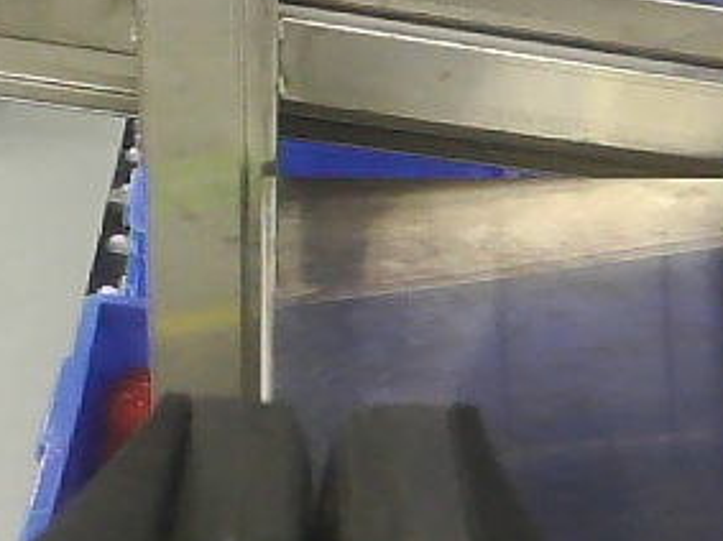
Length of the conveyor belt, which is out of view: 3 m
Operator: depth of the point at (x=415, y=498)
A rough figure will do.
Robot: 0.10 m
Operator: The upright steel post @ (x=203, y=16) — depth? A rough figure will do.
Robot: 0.55 m
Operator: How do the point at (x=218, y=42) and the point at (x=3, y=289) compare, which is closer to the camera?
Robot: the point at (x=218, y=42)
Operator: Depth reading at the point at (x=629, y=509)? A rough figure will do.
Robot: 0.35 m
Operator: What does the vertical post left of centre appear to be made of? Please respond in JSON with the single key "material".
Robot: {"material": "metal"}
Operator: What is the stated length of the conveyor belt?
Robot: 3 m
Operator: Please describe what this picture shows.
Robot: The picture shows a dark two-fingered gripper in front of a metal frame, with a blue bin holding something red at the lower left and a bluish panel on the right.
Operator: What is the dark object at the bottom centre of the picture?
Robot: The gripper's two fingers
